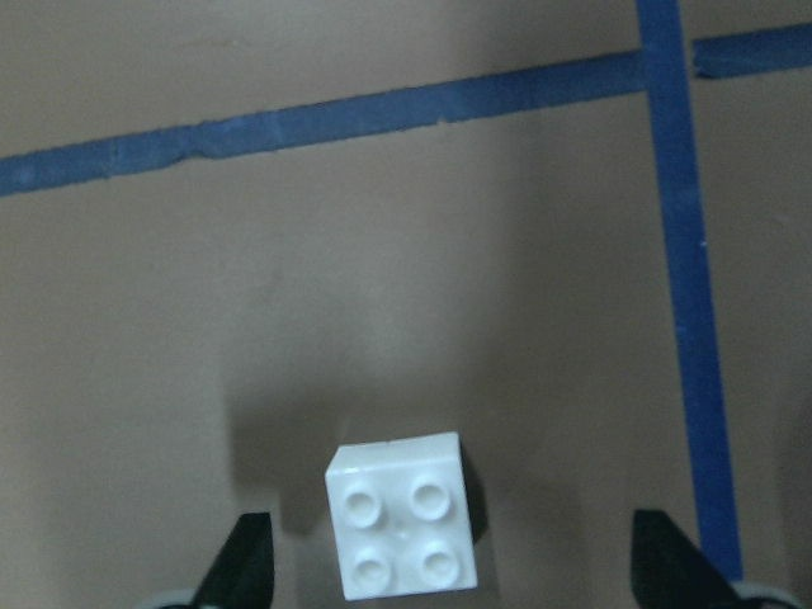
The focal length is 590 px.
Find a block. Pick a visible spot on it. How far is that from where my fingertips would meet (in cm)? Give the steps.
Where the fingertips would meet: at (454, 517), depth ≈ 16.0 cm
Block: at (399, 506), depth ≈ 14.1 cm
Forward = object depth - fingertip depth = 14.1 - 16.0 = -1.9 cm
Right of the fingertips ≈ -1.5 cm
Down from the fingertips ≈ -0.9 cm
Total distance = √(forward² + right² + down²) = √((-1.9)² + (-1.5)² + (-0.9)²) = 2.6 cm
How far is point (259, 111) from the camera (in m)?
0.150
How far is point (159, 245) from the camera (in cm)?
15.6
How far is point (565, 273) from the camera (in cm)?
15.0
